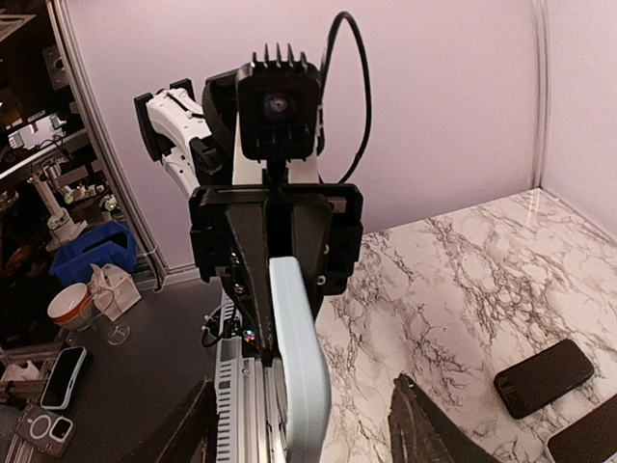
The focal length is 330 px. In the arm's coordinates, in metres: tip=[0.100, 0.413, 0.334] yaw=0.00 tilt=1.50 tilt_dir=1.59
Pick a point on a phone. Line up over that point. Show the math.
Phone: pixel (536, 381)
Spot straight below the gripper: (304, 397)
Error right in the image ≈ 0.252 m
Error up in the image ≈ 0.129 m
Image right, in the arm's axes = (cos(yaw), sin(yaw)) = (cos(0.00), sin(0.00)) = (1.000, 0.000)
Image up, in the arm's axes = (-sin(yaw), cos(yaw)) = (0.000, 1.000)
Move = error right × image right + error up × image up = 0.252 × (1.000, 0.000) + 0.129 × (0.000, 1.000) = (0.252, 0.129) m
Target = tip + move = (0.100, 0.413) + (0.252, 0.129) = (0.352, 0.542) m
Distance to move = √(0.252² + 0.129²) = 0.283 m
Already lined up (within 0.02 m)? 0.283 ≥ 0.02, so no
